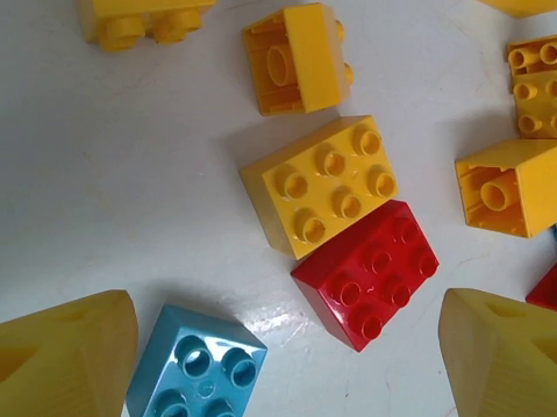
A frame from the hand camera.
1. Right or left: which way would the red lego at pixel (366, 272) need to move to be horizontally centred in the frame?
(A) left (B) right
A
2. Taking the light-blue lego at pixel (198, 371) as the fixed target, in which direction, right or left, must the red lego at pixel (366, 272) travel within the frame?
(A) left (B) right
A
3. Pick the light-blue lego at pixel (198, 371) as your reference: is the yellow lego at pixel (320, 181) to the left or to the right in the frame?
(A) left (B) right
B
4. quick one: in the image, would the light-blue lego at pixel (198, 371) go down or up to get to the yellow lego at pixel (320, 181)?
(A) up (B) down
A
